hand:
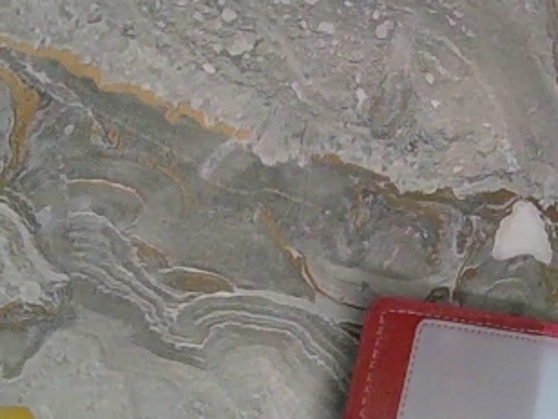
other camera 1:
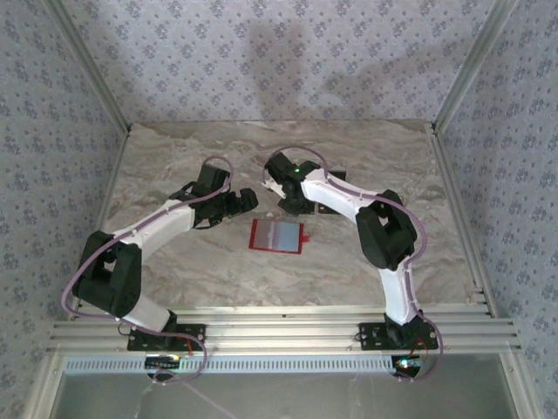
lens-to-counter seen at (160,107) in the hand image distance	0.165 m
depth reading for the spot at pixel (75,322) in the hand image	0.164 m
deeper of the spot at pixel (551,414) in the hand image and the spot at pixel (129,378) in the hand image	the spot at pixel (551,414) in the hand image
